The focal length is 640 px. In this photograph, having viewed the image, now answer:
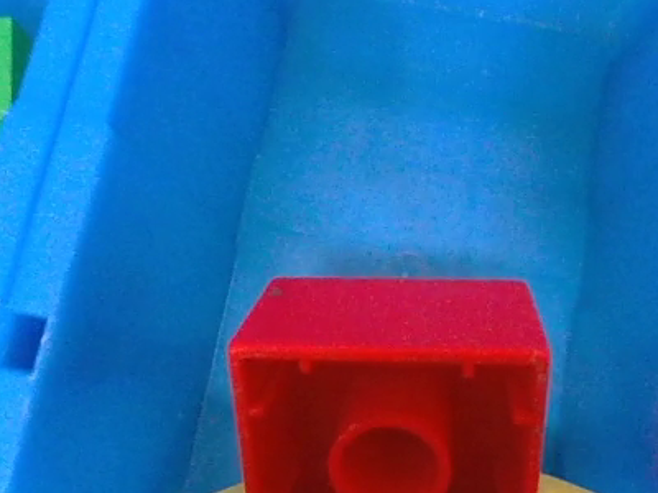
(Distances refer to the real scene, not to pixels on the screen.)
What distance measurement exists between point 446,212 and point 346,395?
0.184 m

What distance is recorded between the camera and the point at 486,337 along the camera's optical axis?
0.060 meters

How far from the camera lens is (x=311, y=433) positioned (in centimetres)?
6.6

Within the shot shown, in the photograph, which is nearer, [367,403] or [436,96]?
[367,403]

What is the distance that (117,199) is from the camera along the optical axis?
0.146 metres

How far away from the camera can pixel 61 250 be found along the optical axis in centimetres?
13.2

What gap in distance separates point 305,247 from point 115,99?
11.1 centimetres

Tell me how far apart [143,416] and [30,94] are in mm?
88

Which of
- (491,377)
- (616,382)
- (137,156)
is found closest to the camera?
(491,377)

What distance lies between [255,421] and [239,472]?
0.574ft

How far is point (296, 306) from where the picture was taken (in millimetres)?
70

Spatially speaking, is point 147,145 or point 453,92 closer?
point 147,145

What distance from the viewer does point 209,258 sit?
8.41 inches

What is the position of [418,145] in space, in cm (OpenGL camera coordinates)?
(3.5, 3.9, -24.6)

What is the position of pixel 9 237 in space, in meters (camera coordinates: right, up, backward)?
(-0.063, 0.002, -0.133)

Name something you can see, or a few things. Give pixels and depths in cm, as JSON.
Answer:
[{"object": "red lego", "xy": [390, 451], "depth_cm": 6.3}]

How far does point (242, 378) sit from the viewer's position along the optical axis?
61mm

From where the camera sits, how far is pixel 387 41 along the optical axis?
10.09 inches
